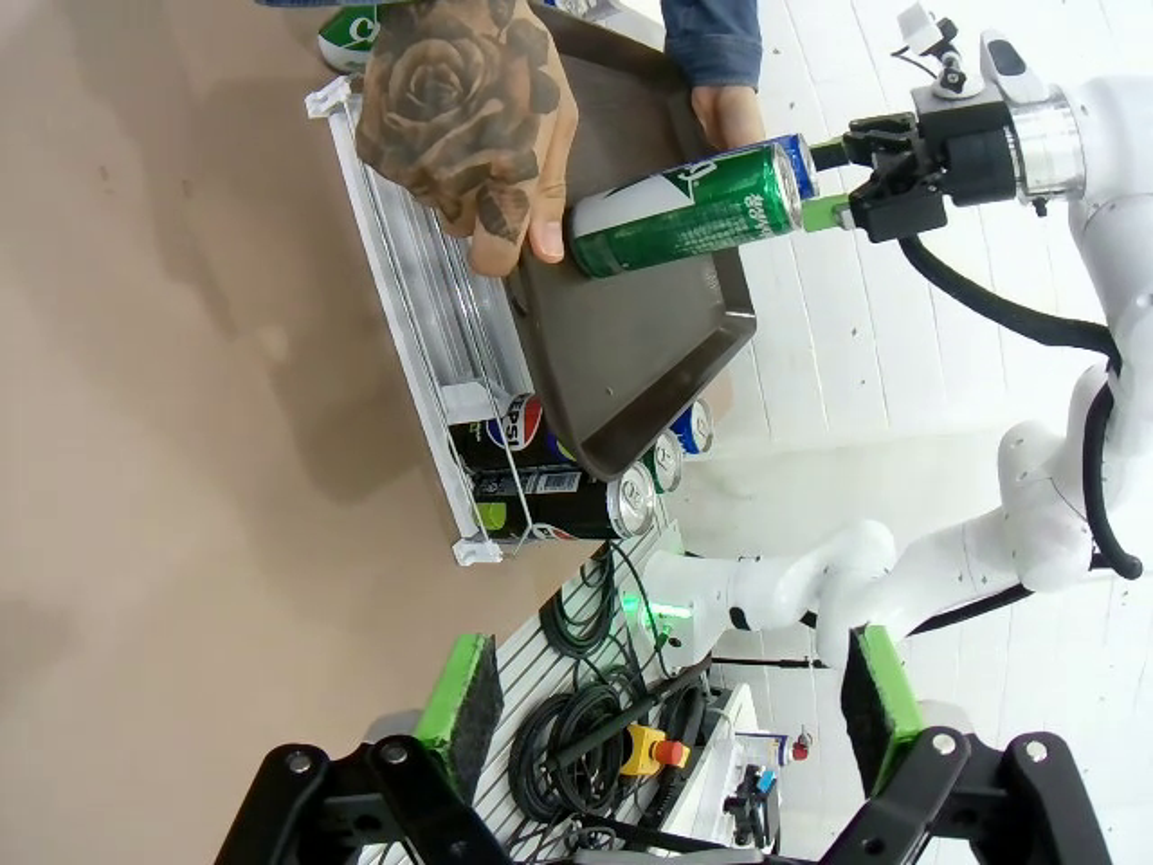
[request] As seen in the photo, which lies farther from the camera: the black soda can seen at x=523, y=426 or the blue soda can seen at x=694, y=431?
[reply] The blue soda can
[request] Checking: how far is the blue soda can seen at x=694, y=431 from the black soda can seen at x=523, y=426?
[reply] Approx. 185 millimeters
